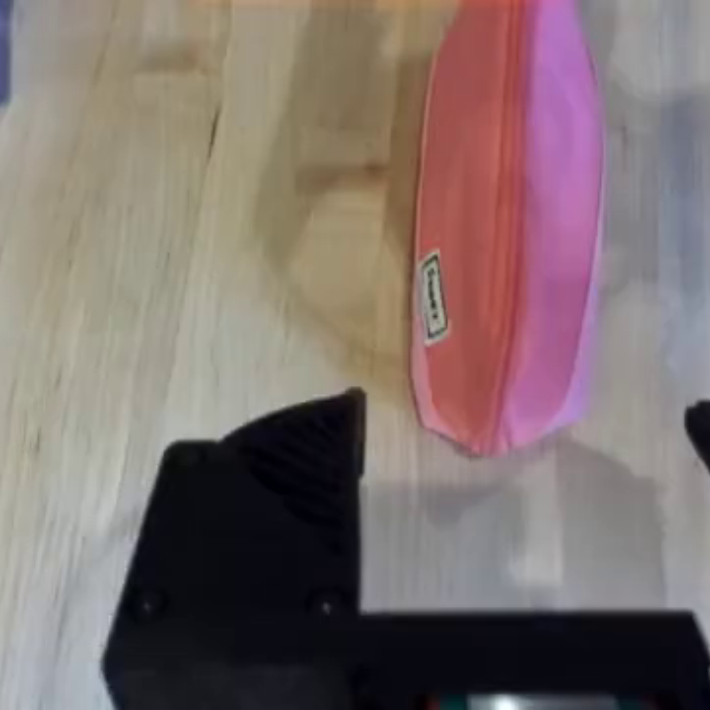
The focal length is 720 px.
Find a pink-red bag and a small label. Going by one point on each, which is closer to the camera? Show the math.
Pink-red bag: pixel (509, 204), depth ≈ 26.3 cm
Small label: pixel (430, 265), depth ≈ 30.3 cm
Compare the depths: 26.3 < 30.3
Answer: pink-red bag
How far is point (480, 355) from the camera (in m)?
0.28
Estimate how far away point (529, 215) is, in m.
0.26
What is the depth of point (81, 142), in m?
0.37
